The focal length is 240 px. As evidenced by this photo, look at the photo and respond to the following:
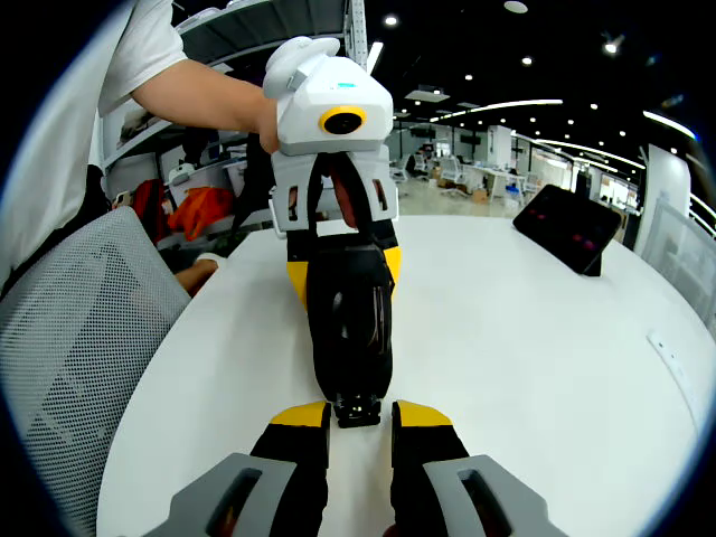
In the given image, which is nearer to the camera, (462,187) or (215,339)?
(215,339)

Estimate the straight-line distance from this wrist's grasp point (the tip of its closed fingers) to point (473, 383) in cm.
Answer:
7.7

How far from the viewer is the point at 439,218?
477mm

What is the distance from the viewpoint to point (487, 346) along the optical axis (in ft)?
0.558

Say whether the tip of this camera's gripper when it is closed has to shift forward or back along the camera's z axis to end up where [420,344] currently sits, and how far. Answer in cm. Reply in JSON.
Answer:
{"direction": "forward", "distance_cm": 5.6}

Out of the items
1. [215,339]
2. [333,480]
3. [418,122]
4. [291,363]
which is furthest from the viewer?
[418,122]

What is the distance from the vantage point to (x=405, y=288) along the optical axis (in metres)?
0.252

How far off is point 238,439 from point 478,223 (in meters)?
0.524

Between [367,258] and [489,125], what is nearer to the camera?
[367,258]

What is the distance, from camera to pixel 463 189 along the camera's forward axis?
4.000 meters

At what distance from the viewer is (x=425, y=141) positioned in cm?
477.6

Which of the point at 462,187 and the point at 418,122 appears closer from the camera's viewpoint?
the point at 462,187

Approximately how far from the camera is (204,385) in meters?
0.144

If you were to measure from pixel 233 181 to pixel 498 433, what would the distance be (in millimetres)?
1336

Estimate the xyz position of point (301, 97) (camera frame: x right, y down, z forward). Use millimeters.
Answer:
(-30, -94, 89)

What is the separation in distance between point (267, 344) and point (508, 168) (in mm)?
5836

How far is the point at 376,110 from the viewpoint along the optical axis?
100 mm

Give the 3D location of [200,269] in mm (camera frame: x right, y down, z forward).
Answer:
(-626, -63, 774)

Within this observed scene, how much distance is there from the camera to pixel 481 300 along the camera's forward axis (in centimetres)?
22.3

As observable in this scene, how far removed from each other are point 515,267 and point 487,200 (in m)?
4.220

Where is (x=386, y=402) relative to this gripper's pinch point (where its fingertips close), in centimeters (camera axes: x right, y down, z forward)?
(1.3, 1.4, 1.5)

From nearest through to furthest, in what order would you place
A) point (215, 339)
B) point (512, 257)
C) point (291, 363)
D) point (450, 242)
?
point (291, 363), point (215, 339), point (512, 257), point (450, 242)

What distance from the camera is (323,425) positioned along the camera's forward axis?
8.1 centimetres

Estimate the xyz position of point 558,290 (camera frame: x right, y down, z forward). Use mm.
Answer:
(254, 7, 226)

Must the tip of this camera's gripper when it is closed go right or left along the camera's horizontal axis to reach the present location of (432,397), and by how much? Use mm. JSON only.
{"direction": "right", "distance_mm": 43}

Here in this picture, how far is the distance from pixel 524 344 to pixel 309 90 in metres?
0.236

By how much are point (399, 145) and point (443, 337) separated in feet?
19.281
